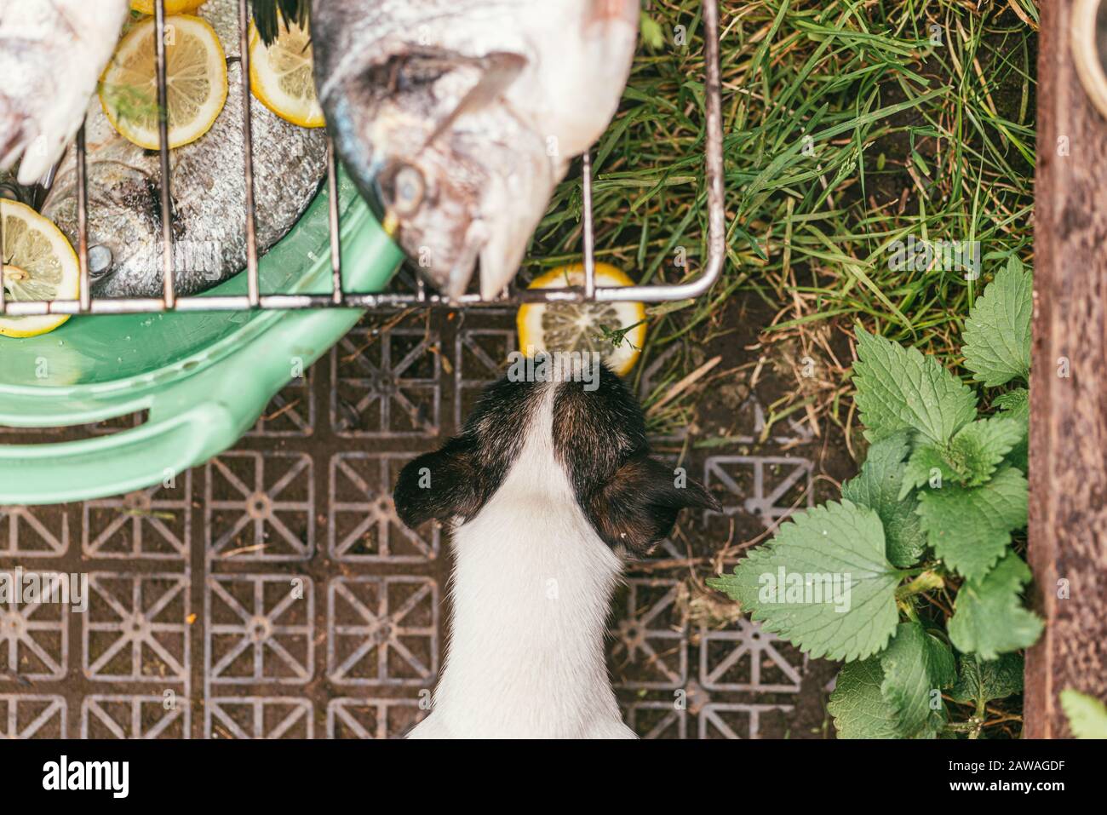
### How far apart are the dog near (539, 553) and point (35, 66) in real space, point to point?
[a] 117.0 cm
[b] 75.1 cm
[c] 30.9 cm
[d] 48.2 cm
[c] 30.9 cm

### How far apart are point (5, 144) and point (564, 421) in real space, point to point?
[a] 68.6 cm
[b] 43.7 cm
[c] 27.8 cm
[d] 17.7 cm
[c] 27.8 cm

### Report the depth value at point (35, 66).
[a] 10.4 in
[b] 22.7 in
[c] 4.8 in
[b] 22.7 in

